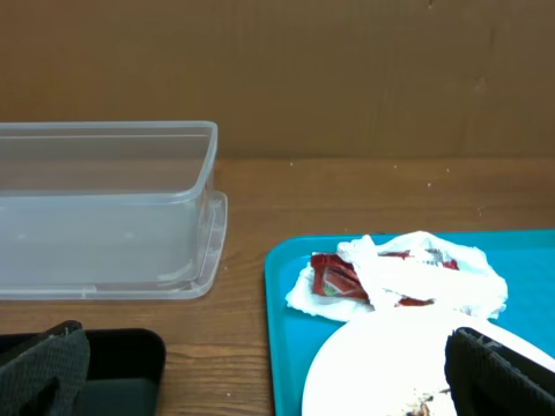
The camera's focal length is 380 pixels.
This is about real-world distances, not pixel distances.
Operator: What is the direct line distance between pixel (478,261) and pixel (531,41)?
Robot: It comes to 37.5 cm.
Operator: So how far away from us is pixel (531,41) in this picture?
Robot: The camera is 53.9 cm from pixel (531,41).
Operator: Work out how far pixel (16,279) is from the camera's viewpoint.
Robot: Depth: 34.0 cm.
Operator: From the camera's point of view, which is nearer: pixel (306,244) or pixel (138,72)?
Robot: Pixel (306,244) is closer to the camera.
